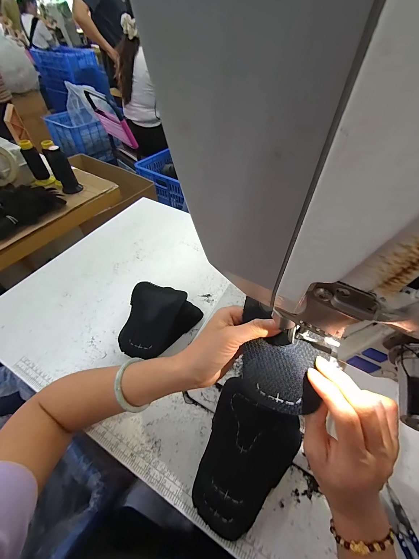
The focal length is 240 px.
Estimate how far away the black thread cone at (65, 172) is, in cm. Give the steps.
Edges: (49, 147), (75, 193)
Actual size ~ 16.1 cm
Size in the image = sqrt((75 - 49)**2 + (193 - 147)**2) = 53 px
Depth = focal length * actual size / size in the image = 240 * 16.1 / 53 = 72.9 cm
